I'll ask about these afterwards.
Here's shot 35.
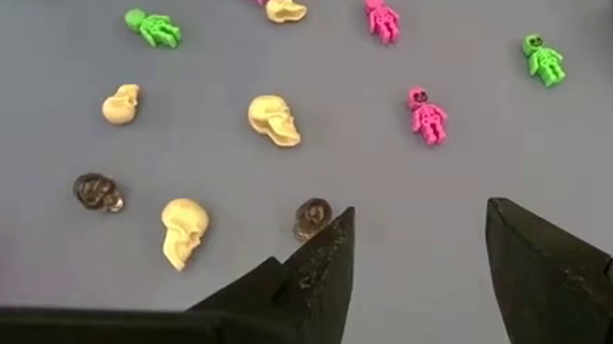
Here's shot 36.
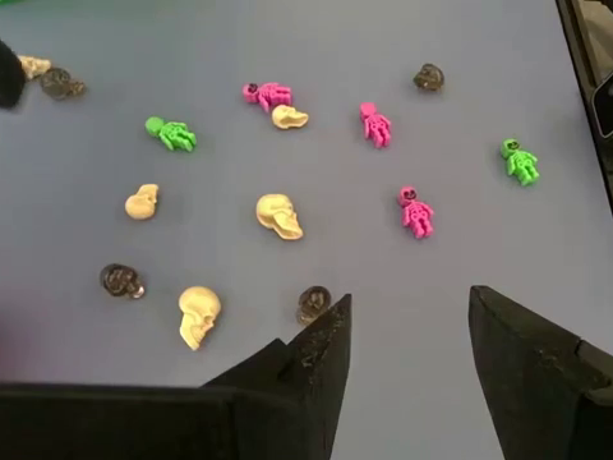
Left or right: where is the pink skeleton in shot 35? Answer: right
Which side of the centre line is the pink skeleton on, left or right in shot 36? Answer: right
